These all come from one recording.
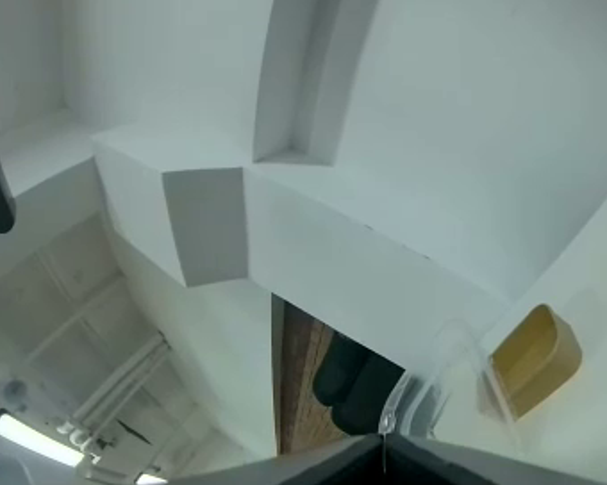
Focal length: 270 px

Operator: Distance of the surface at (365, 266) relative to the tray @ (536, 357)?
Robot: 421 millimeters
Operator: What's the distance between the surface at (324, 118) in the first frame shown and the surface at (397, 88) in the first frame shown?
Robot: 215 millimeters
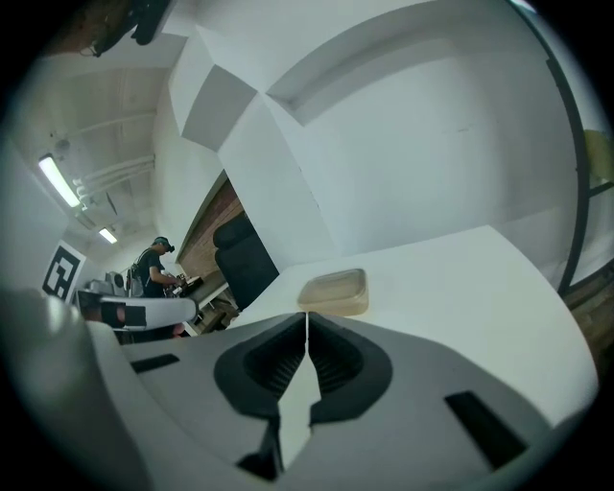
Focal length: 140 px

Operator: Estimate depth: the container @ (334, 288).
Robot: 307 millimeters
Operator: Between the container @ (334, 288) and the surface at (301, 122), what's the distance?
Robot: 691 millimeters
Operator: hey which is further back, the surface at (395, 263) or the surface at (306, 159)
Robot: the surface at (306, 159)
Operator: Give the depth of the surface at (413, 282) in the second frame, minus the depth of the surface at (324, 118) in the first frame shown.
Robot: -469 millimeters
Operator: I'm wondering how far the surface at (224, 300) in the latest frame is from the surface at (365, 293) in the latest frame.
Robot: 2843 millimeters
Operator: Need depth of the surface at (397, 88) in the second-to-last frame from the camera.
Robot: 582 millimeters
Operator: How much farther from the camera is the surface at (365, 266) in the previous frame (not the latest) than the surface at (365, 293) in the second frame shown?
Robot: 360 millimeters
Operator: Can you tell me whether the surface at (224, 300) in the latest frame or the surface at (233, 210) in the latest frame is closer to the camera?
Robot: the surface at (233, 210) in the latest frame
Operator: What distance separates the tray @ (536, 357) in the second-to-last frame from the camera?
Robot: 251 millimeters
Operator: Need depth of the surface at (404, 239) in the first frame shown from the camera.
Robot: 546 millimeters
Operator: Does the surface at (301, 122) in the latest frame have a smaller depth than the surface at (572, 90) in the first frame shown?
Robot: no
